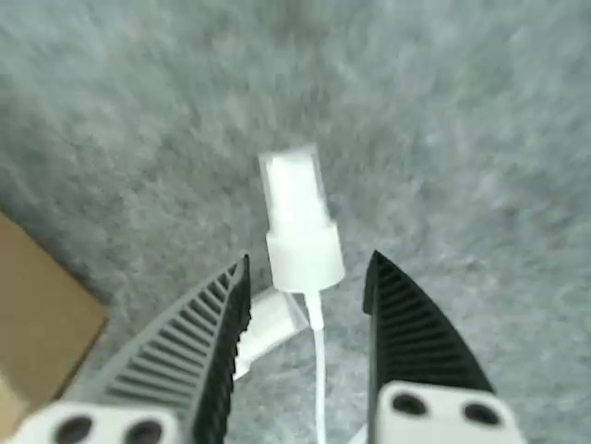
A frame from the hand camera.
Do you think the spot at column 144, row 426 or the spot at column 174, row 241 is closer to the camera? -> spot at column 144, row 426
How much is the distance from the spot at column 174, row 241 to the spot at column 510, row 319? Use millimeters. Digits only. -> 123
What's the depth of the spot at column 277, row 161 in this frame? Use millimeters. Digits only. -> 128
